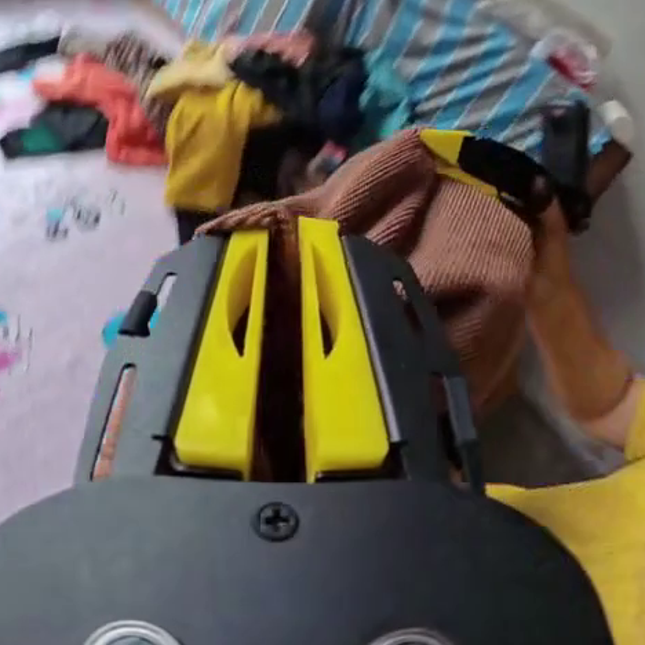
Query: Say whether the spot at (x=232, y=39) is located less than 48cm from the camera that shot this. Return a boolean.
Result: False
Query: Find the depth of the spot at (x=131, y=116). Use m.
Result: ~0.762m
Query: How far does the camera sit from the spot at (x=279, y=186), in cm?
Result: ~92.0cm
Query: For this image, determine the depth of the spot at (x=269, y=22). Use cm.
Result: ~98.3cm
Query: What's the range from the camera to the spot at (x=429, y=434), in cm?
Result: ~7.4cm
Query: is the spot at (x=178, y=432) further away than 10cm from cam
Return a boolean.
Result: False
